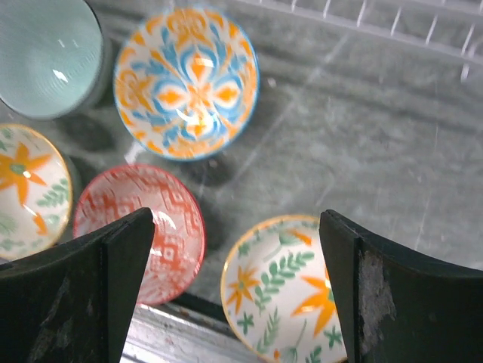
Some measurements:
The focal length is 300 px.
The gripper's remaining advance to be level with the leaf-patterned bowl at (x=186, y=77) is 170 mm.
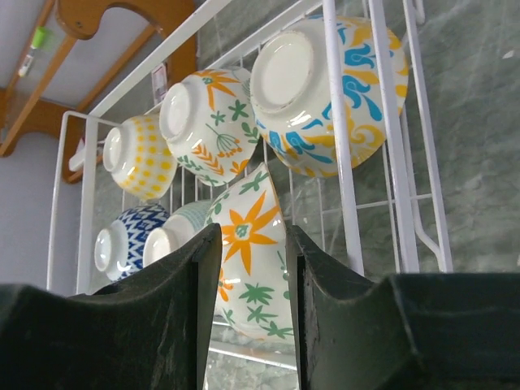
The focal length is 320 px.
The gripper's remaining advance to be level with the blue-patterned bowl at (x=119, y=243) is 99 mm.
